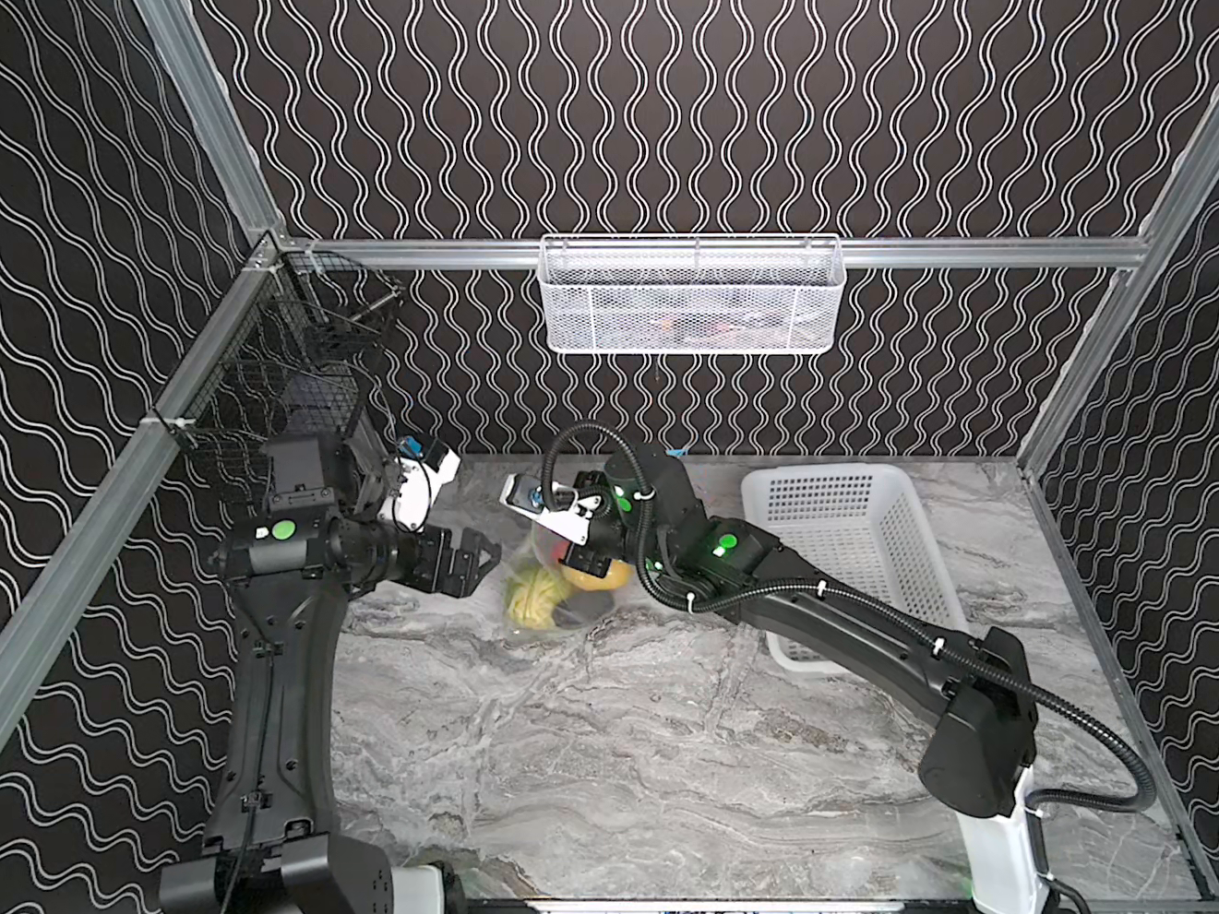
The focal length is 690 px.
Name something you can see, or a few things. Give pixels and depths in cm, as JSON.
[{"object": "aluminium back horizontal bar", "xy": [292, 251], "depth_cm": 92.7}, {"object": "aluminium left side bar", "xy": [124, 479], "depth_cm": 66.6}]
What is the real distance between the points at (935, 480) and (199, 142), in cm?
115.4
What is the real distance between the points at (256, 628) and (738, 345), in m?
0.673
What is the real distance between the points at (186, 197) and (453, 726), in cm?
71.1
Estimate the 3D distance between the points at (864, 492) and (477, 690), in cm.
65.8
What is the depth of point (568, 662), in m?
0.982
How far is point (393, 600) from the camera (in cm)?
104.4
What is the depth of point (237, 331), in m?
0.820
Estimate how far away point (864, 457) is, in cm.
127.7
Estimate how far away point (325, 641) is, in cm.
48.7
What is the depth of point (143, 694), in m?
0.721
